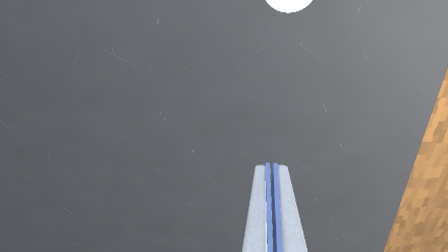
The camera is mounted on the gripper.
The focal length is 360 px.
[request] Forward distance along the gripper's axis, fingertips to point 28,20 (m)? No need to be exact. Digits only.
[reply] 0.28
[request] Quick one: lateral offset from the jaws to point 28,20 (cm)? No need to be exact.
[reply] 25 to the left
